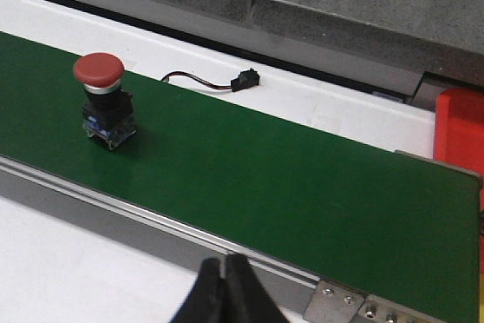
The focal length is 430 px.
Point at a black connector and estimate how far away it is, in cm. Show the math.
Location: (247, 79)
Opposite edges: (230, 85), (258, 75)
Apparent span = sqrt((258 - 230)**2 + (85 - 75)**2) = 30 px
True span ~ 3.9 cm
Depth = focal length * true span / apparent span = 430 * 3.9 / 30 = 55.9 cm
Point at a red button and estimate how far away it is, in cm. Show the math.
Location: (95, 69)
Opposite edges: (73, 69), (123, 69)
Apparent span = 123 - 73 = 50 px
True span ~ 3.6 cm
Depth = focal length * true span / apparent span = 430 * 3.6 / 50 = 31.0 cm
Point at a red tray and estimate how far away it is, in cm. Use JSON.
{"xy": [467, 140], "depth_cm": 50.6}
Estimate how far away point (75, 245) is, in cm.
39.2
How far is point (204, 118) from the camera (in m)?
0.41
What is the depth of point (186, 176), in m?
0.36
